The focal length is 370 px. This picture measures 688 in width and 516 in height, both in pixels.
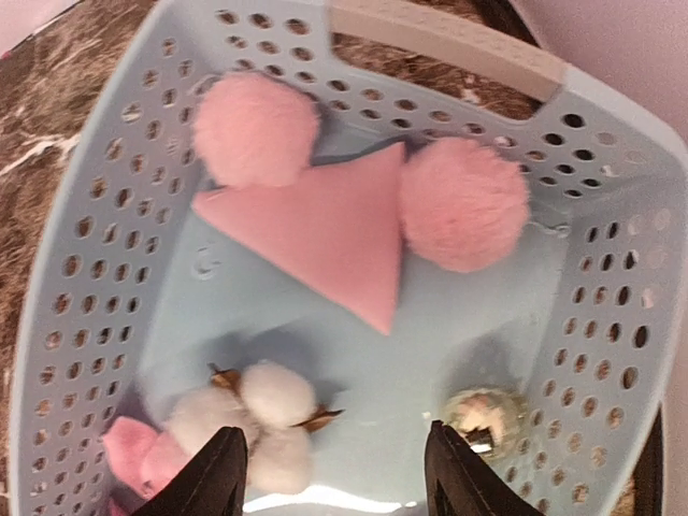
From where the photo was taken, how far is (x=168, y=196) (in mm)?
153

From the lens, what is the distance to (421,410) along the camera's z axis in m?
0.161

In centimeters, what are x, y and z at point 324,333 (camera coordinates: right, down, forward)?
(-0.5, 3.5, 16.8)

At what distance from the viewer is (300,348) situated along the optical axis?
0.168 m

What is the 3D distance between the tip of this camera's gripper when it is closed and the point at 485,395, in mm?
79

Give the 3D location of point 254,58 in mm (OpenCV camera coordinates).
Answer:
(-33, -84, 136)

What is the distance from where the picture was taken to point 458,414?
13.9cm

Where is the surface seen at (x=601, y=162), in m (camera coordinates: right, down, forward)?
(0.105, -0.038, 0.116)

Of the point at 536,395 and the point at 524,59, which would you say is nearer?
the point at 524,59

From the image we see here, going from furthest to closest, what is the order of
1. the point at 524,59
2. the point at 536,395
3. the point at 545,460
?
the point at 536,395 > the point at 545,460 > the point at 524,59

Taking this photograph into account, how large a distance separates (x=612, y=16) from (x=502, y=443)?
0.253 meters

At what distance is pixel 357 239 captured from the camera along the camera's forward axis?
0.163 metres

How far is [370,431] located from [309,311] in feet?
0.213

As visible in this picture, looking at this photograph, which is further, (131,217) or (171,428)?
(171,428)

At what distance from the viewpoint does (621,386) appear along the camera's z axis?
0.097 m

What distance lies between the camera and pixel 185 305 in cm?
17.3

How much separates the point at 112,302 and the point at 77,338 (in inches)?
0.90

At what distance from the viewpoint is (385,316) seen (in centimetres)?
16.1

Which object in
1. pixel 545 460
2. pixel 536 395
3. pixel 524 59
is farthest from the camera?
pixel 536 395

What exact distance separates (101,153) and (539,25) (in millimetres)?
310

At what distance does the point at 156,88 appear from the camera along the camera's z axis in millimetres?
119

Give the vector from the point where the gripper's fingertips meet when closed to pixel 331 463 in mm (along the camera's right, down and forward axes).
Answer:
(-2, 48, 67)

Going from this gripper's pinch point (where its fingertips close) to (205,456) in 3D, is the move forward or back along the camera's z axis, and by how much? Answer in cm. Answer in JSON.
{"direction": "back", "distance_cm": 1.9}

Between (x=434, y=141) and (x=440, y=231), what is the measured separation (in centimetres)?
3.8

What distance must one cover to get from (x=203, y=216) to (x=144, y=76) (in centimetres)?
7.2

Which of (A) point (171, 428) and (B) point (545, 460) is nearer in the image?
(B) point (545, 460)

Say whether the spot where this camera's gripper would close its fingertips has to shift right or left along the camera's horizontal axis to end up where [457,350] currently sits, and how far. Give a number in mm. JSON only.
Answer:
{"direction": "right", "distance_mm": 58}
